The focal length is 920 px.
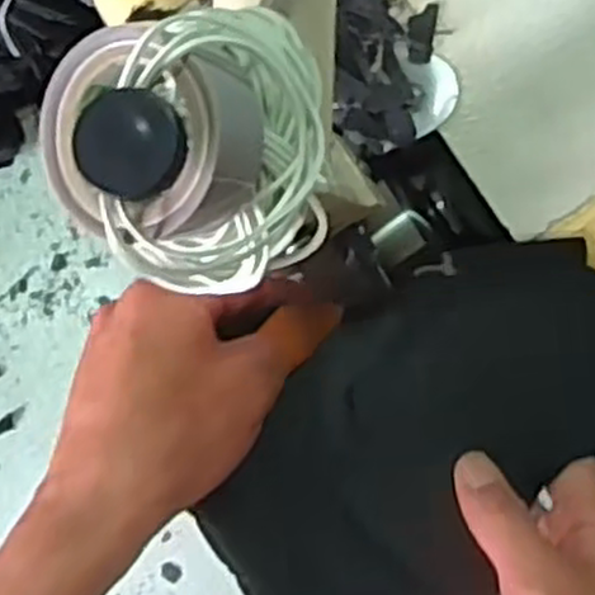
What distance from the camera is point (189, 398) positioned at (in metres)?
0.326

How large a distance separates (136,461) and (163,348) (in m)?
0.039

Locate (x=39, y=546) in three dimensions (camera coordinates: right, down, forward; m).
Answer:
(-0.082, 0.079, 0.318)

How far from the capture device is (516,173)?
377mm

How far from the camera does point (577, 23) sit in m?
0.368

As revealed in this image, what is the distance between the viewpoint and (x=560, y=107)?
372 millimetres

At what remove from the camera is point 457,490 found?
0.355 meters

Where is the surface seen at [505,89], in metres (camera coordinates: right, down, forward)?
(0.089, -0.089, 0.377)

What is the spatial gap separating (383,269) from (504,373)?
67 millimetres

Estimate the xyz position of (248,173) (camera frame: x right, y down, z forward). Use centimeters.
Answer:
(-1.1, -2.9, 20.7)

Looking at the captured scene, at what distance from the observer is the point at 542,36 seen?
372mm

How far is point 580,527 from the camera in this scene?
337 mm

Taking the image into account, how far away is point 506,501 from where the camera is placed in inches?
13.52

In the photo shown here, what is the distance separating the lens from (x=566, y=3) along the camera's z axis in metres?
0.369
